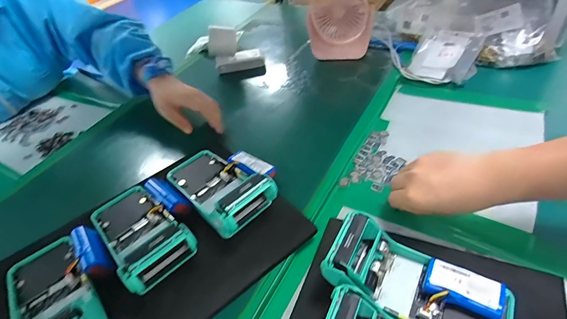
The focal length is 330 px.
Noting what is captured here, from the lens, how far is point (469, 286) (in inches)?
12.23

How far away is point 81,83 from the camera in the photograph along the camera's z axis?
34.93 inches

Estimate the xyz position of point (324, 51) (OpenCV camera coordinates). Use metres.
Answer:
(0.089, -0.237, 0.731)

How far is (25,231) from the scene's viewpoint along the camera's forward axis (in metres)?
0.70

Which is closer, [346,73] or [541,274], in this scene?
[541,274]

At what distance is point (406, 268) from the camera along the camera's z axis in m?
0.36

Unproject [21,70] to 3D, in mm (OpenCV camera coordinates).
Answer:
(-544, -186, 691)

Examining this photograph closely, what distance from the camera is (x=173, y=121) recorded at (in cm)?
56.0

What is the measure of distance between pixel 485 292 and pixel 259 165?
301 millimetres

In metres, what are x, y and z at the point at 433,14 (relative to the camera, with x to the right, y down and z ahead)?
(0.321, -0.309, 0.711)

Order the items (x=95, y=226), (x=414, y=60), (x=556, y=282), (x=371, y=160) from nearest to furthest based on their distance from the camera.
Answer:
(x=556, y=282), (x=95, y=226), (x=371, y=160), (x=414, y=60)

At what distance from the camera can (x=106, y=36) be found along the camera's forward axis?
2.083ft

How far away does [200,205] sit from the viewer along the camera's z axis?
0.43m

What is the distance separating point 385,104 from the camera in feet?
2.01

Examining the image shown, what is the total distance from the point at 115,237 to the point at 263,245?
0.19 metres

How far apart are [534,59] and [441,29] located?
0.600 feet

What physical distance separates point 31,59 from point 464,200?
0.83 m

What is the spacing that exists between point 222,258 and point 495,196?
0.30 m

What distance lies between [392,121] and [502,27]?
0.33m

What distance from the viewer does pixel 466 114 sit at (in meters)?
0.56

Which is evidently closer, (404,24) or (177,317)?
(177,317)

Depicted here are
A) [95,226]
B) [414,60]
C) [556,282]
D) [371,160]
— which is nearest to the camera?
[556,282]

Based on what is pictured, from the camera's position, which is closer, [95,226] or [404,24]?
[95,226]
